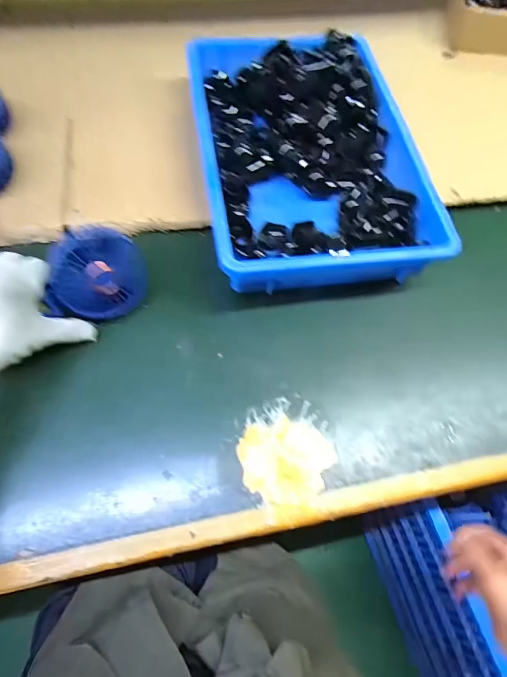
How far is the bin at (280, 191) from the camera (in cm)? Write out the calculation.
Endpoints: (211, 226), (456, 228)
Physical span ≈ 29.3 cm
Apparent span = √((456 − 211)² + (228 − 226)²) = 245 px
Focal length ≈ 370 px
Depth = focal length × physical span ÷ apparent span = 370 × 29.3 ÷ 245 = 44.2 cm
